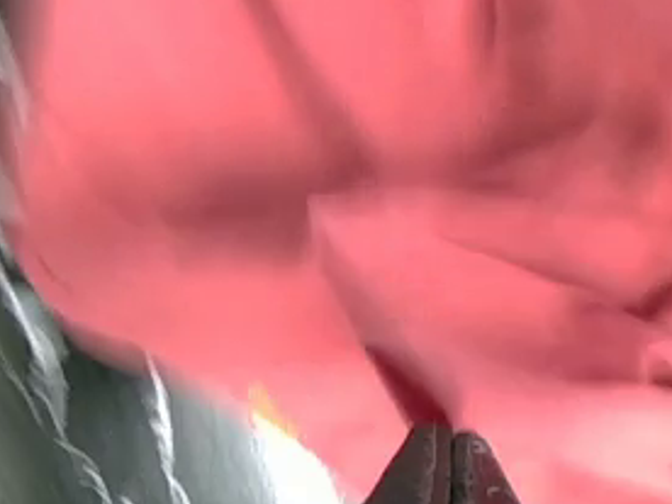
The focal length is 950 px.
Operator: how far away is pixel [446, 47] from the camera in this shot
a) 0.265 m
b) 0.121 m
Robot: a
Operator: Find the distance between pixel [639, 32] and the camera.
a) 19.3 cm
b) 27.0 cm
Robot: b
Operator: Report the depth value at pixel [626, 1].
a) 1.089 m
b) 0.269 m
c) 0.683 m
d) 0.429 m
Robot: b
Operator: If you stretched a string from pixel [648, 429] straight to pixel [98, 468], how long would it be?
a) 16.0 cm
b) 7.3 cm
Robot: a
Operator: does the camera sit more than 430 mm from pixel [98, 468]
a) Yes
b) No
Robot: b
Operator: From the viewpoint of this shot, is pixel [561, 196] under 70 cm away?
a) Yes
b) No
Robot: a
